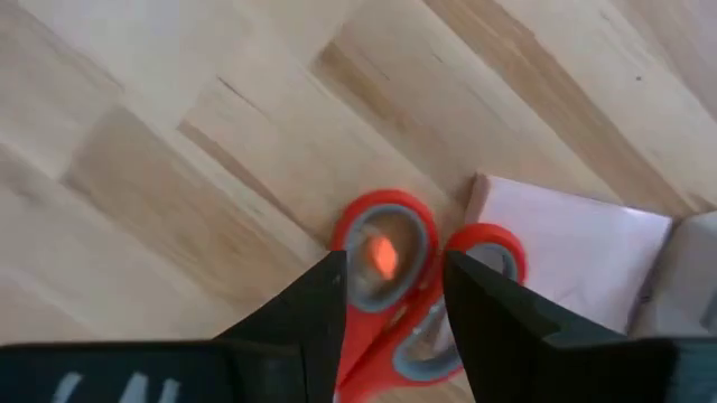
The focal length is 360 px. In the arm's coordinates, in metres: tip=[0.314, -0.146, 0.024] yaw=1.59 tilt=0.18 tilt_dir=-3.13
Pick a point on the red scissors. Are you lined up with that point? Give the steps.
Red scissors: at (389, 317)
Where the gripper would land: (394, 240)
Gap right in the picture: about -0.002 m
Gap up in the picture: about -0.029 m
Picture right, in the arm's axes = (cos(yaw), sin(yaw)) = (cos(1.59), sin(1.59)) = (-0.019, 1.000)
Picture up, in the arm's axes = (-sin(yaw), cos(yaw)) = (-1.000, -0.019)
Move = gap right * picture right + gap up * picture up = -0.002 * (-0.019, 1.000) + (-0.029) * (-1.000, -0.019) = (0.029, -0.001) m
Target = tip + move = (0.314, -0.146) + (0.029, -0.001) = (0.343, -0.147) m
Length of the move = sqrt(0.029^2 + (-0.001)^2) = 0.029 m
Lined up (within 0.02 m)? 0.029 >= 0.02, so no
